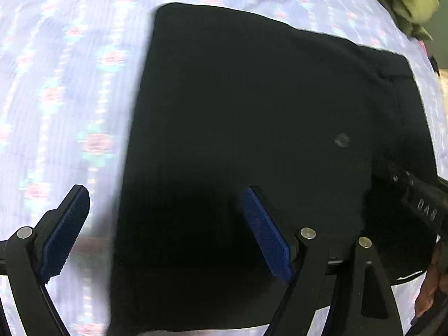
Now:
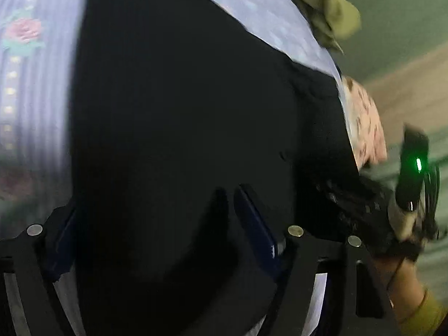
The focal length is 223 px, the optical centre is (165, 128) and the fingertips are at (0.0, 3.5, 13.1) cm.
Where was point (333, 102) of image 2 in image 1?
[403, 81]
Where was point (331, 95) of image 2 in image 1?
[400, 75]
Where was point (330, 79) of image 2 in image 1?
[400, 58]
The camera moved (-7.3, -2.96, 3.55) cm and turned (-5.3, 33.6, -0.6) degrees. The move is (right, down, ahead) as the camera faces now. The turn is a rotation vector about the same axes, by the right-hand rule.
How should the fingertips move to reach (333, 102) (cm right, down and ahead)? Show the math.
Same point in image 1: (403, 81)
Lens distortion: too large to triangulate
Depth by eye ≈ 20.3 cm
Right of the camera ≈ 19.4 cm
Down from the camera ≈ -3.1 cm
From the fingertips = (right, down, depth) - fingertips = (19.4, -3.1, 20.3) - (0.0, 3.5, 13.1) = (19.4, -6.6, 7.2) cm
Would the fingertips close on that exact spot? no
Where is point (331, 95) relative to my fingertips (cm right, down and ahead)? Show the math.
Same point in image 1: (400, 75)
Lens distortion: too large to triangulate
Depth by eye ≈ 20.4 cm
Right of the camera ≈ 19.2 cm
Down from the camera ≈ -3.8 cm
From the fingertips = (right, down, depth) - fingertips = (19.2, -3.8, 20.4) - (0.0, 3.5, 13.1) = (19.2, -7.3, 7.3) cm
Would the fingertips close on that exact spot? no
